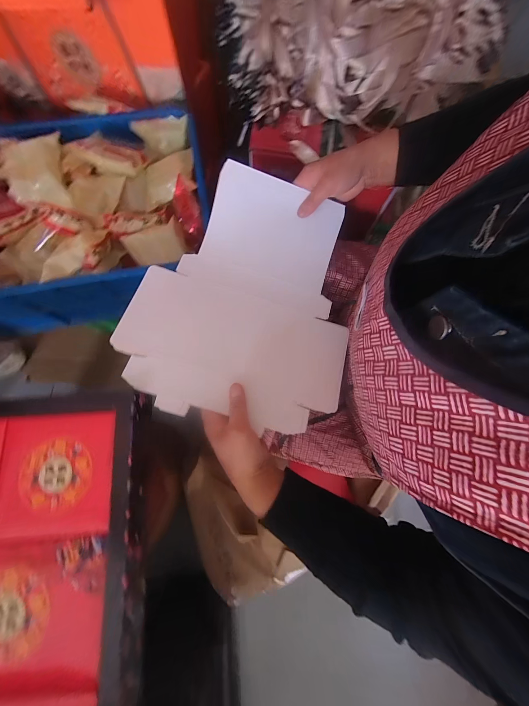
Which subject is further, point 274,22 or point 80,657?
point 274,22

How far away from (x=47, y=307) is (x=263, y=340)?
1.338 feet

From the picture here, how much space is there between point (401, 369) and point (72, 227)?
1.768 feet

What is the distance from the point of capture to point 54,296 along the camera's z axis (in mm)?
416

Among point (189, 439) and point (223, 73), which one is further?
point (189, 439)

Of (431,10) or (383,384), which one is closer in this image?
(383,384)

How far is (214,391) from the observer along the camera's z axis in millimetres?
312

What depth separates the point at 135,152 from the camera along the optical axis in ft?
1.444

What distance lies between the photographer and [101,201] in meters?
0.458

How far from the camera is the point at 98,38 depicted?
0.414 m

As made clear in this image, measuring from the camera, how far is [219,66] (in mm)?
396

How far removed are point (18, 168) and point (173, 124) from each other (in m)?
0.281

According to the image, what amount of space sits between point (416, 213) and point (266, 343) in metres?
0.219

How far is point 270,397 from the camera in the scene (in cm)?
31.5

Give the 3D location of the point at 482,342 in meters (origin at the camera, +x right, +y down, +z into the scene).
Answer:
(0.126, -0.006, 0.142)

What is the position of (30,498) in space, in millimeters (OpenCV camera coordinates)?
(-256, 159, 269)

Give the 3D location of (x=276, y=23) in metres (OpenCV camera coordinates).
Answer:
(0.018, -0.469, 0.349)

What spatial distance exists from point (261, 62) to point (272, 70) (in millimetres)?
19

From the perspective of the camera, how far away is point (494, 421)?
5.12 inches

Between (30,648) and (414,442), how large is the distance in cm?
41.2

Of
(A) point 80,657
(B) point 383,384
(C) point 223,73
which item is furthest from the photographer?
(C) point 223,73

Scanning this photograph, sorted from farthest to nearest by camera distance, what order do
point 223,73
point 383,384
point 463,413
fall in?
point 223,73 > point 383,384 > point 463,413

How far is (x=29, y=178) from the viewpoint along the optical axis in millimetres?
435
